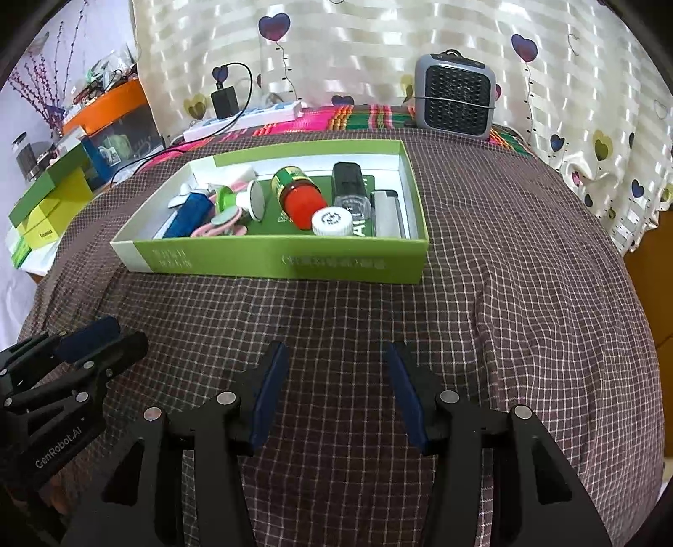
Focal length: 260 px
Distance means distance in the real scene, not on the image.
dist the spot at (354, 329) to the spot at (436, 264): 7 centimetres
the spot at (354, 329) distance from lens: 14 centimetres
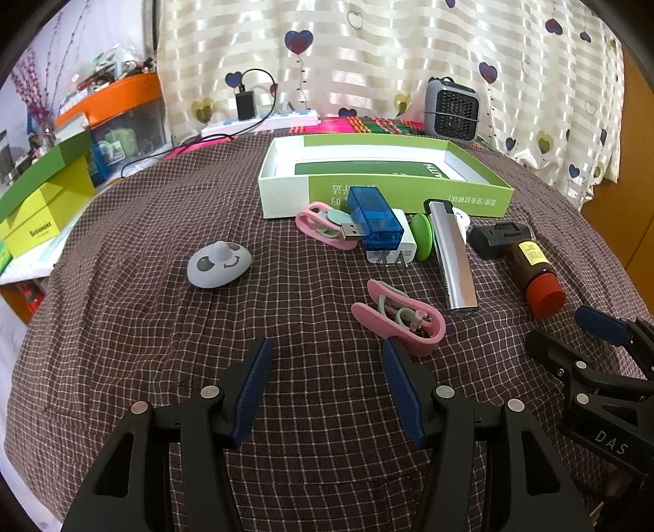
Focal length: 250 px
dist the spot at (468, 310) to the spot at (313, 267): 10 centimetres
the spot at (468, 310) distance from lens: 13 centimetres
